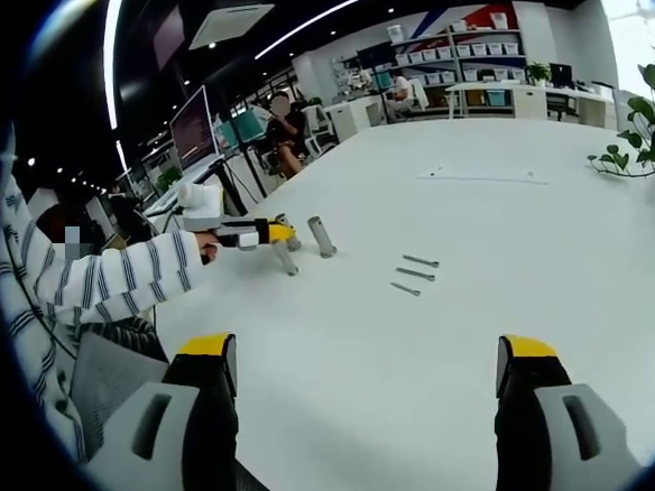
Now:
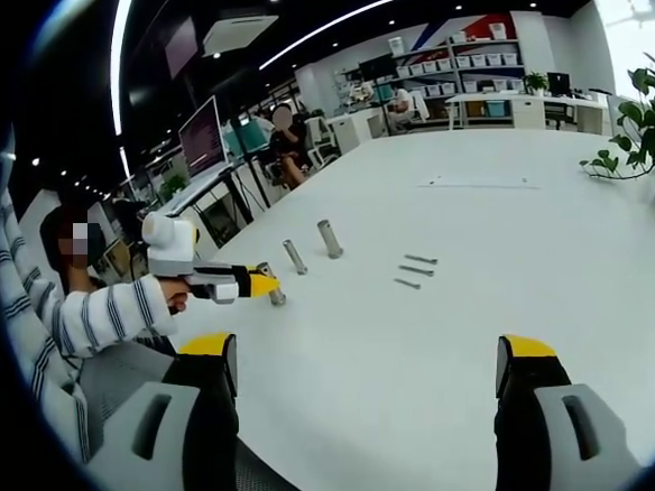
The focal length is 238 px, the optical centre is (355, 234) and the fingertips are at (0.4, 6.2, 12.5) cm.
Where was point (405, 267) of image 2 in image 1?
[404, 269]
